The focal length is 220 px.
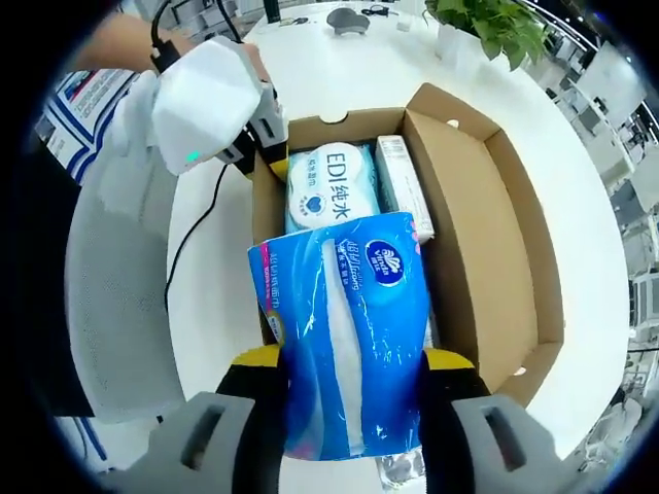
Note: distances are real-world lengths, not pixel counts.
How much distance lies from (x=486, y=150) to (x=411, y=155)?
13.9 centimetres

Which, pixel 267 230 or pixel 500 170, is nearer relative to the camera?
pixel 267 230

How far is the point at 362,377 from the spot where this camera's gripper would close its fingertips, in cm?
4.7

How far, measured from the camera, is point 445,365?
8.0 cm

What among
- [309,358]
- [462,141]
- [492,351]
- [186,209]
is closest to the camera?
[309,358]

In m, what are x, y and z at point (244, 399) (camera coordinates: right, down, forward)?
(-0.037, 0.053, 0.058)

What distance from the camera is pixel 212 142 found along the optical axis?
3.50 inches

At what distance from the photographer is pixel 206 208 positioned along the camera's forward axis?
255 millimetres

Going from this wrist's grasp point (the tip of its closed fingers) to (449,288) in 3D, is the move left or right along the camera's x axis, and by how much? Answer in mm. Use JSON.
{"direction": "right", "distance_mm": 74}

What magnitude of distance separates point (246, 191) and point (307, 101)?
0.647ft

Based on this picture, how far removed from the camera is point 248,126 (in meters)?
0.148

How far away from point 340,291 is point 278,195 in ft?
0.552

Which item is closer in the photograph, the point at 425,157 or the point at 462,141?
the point at 425,157

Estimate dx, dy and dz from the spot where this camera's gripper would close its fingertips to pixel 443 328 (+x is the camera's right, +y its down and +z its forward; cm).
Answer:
(7.8, 1.6, 5.0)

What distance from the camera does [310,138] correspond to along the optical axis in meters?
0.202

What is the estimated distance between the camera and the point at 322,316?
0.285 feet

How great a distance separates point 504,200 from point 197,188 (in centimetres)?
42.2

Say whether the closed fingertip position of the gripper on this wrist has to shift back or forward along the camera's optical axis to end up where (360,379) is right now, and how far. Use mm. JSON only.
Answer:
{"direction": "back", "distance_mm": 47}

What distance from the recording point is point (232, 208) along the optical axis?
0.833ft

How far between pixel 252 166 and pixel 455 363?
0.741 ft

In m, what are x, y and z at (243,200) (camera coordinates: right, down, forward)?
(-0.135, -0.067, 0.257)

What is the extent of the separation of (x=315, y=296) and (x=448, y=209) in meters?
0.125

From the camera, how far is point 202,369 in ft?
0.663

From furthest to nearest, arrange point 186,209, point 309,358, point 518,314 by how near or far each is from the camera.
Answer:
point 186,209, point 518,314, point 309,358

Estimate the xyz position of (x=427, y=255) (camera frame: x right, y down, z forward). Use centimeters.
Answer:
(7.7, 0.4, 19.6)

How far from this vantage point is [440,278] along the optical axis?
17.9cm
